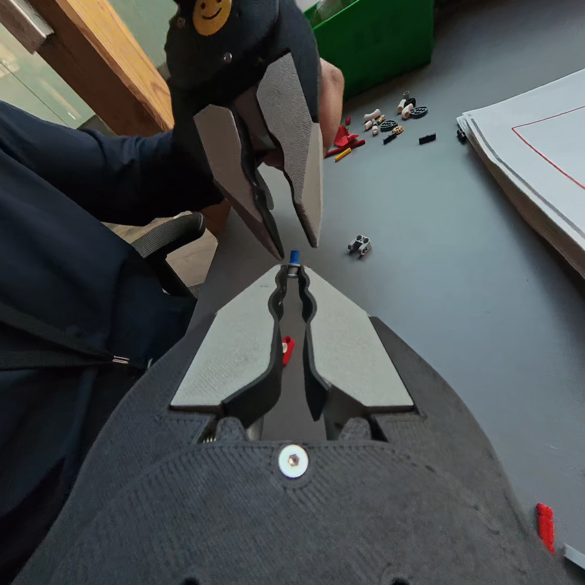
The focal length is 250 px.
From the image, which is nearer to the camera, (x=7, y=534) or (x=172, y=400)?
(x=172, y=400)

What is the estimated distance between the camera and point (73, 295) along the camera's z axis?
0.250 metres

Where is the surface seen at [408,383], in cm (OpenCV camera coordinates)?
(3.3, 2.6, 7.0)

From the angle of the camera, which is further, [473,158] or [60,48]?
[60,48]

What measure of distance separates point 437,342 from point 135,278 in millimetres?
343

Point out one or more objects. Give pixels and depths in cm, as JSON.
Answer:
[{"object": "grey connector", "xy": [359, 245], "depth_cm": 22.3}, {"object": "green bin", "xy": [373, 41], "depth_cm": 34.4}, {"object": "blue pin", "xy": [294, 256], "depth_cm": 14.8}]

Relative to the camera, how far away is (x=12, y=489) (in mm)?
198

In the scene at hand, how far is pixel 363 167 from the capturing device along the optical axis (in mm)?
291

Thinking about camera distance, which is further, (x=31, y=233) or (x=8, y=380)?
(x=31, y=233)

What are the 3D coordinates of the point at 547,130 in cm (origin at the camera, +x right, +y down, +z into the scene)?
(19.9, -12.6, 19.1)

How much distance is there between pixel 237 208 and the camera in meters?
0.149

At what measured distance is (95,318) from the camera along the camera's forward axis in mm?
261

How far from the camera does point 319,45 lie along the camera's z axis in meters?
0.359

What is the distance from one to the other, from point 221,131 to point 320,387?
15.2cm

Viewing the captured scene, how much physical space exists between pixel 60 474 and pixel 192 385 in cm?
27.0

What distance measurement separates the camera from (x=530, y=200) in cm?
15.4

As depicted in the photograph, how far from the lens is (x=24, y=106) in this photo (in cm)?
241.2

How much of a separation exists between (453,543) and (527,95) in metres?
0.349
